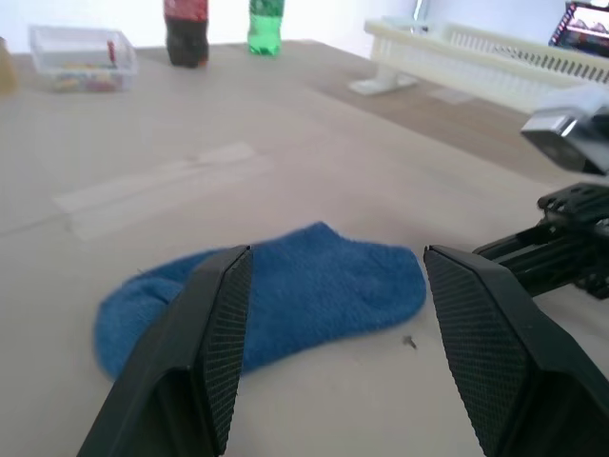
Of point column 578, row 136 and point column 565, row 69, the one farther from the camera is point column 565, row 69.
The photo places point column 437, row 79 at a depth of 18.1 in.
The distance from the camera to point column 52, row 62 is 18.0 in.
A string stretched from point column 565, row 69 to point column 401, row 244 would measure 18.5 in.
